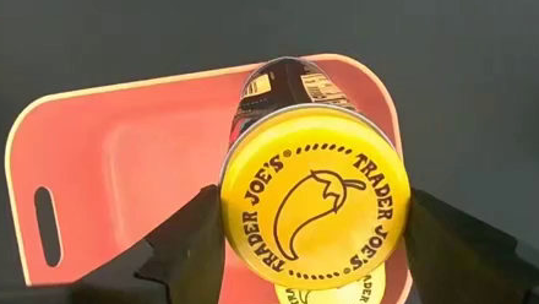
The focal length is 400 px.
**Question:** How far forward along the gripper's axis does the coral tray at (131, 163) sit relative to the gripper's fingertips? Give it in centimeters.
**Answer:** Close to 16.3 cm.

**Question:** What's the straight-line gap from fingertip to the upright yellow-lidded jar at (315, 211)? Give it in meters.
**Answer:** I estimate 0.013 m.

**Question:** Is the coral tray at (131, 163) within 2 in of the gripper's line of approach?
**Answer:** no

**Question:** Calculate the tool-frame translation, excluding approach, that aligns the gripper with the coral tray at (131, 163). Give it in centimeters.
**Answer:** It's 11.7 cm to the left and 6.0 cm down in the gripper's frame.

